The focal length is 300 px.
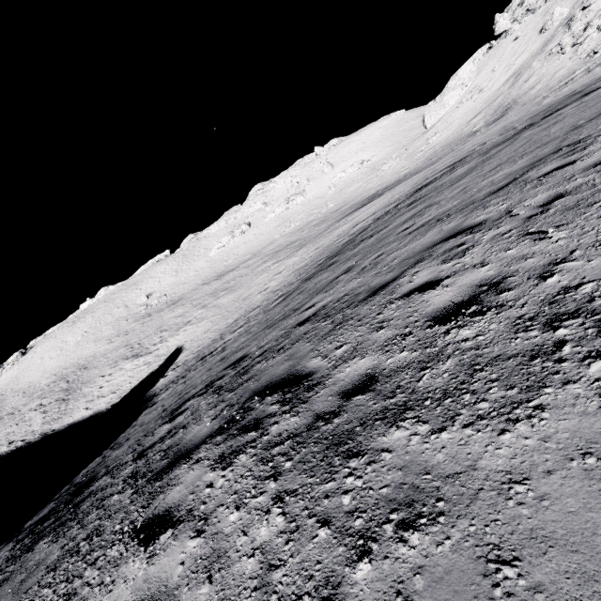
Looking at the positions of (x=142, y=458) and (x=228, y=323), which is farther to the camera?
(x=228, y=323)

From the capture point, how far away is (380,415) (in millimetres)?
2445

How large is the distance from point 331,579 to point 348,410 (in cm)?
133

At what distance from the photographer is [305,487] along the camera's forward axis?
7.13ft

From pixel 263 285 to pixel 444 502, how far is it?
29862mm

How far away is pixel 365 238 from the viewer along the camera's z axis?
14.4 meters

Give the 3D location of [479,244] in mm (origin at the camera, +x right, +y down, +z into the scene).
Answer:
(2663, -832, 4473)

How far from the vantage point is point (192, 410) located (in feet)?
20.2

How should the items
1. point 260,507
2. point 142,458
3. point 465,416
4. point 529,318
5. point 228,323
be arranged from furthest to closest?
1. point 228,323
2. point 142,458
3. point 529,318
4. point 260,507
5. point 465,416

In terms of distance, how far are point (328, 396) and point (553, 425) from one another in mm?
1929

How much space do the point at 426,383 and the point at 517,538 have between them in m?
1.28

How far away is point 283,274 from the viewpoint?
2861 cm

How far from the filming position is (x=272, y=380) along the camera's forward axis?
4.45m

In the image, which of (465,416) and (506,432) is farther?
(465,416)

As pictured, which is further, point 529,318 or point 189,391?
point 189,391

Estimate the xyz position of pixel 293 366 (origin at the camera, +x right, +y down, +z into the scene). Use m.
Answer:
(-0.10, 0.98, 4.43)

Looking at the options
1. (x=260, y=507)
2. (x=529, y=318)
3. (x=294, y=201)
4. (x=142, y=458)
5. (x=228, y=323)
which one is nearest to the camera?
(x=260, y=507)

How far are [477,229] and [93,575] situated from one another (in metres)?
6.54

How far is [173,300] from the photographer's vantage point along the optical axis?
59250 millimetres

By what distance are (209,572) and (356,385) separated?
185 cm

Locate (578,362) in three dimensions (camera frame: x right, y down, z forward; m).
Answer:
(1.74, 0.38, 1.88)

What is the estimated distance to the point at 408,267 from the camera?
5.44 m

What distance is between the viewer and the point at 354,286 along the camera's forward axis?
6945mm
